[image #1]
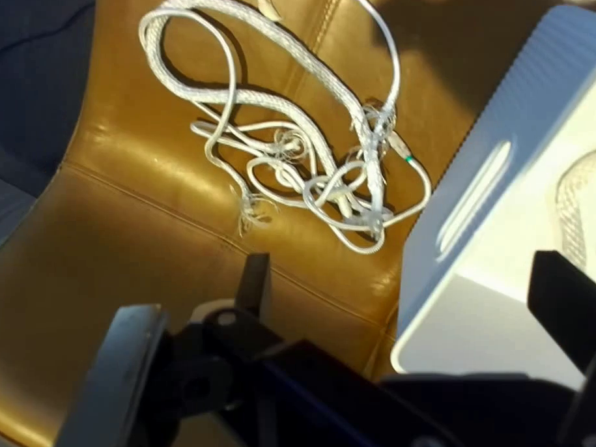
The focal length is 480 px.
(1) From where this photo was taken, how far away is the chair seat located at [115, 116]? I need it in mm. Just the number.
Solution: 537
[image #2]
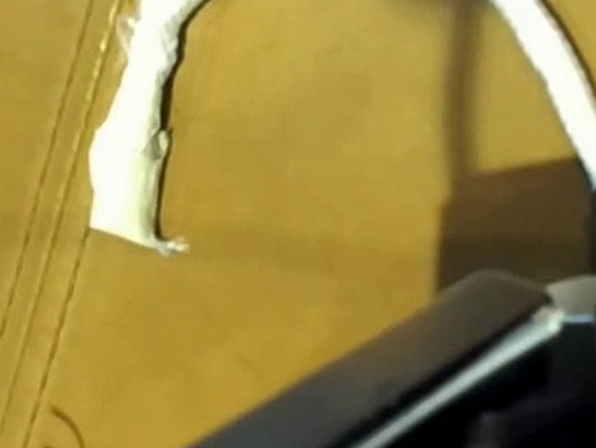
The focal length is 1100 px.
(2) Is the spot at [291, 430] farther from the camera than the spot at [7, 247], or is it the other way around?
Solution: spot at [7, 247]
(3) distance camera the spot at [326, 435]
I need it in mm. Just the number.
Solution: 105
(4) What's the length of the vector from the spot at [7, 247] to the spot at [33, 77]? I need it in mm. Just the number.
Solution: 35
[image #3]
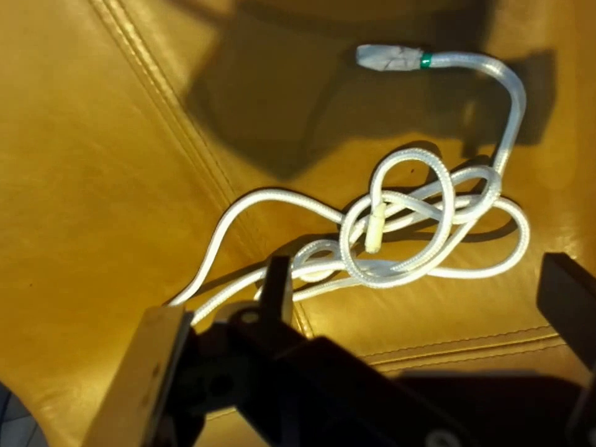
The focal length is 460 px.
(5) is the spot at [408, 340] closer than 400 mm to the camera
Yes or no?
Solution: yes
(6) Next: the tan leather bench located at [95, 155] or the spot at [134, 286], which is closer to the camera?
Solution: tan leather bench located at [95, 155]
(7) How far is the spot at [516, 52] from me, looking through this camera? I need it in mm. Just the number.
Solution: 206
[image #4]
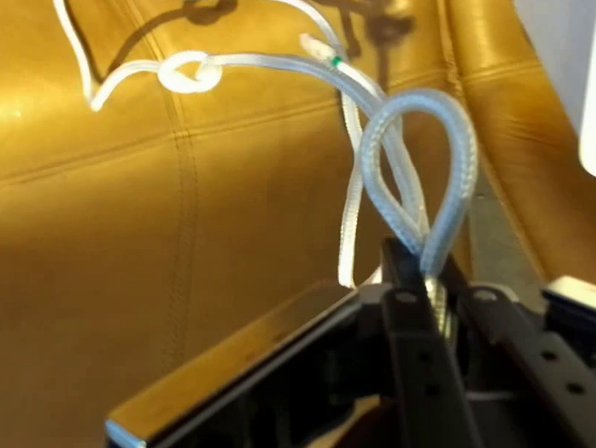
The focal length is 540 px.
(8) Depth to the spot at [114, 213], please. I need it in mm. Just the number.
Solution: 414
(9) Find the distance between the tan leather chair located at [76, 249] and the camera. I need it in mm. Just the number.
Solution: 405
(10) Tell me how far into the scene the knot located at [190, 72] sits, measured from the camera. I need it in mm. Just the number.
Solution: 394
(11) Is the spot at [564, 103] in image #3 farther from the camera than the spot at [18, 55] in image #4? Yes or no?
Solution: no
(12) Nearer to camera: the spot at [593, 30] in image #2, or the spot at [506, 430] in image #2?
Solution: spot at [506, 430] in image #2
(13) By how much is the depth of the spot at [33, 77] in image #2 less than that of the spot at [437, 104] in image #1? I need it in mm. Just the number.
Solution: 232
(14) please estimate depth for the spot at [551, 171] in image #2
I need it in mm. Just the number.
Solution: 184
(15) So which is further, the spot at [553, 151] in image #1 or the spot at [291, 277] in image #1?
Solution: spot at [291, 277] in image #1
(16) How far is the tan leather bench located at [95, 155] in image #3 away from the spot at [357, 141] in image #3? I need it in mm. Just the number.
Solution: 139
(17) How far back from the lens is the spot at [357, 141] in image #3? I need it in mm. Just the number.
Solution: 241
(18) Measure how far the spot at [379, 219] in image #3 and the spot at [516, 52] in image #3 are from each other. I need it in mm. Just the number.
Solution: 107
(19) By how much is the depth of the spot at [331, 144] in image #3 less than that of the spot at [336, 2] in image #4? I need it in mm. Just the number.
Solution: 110
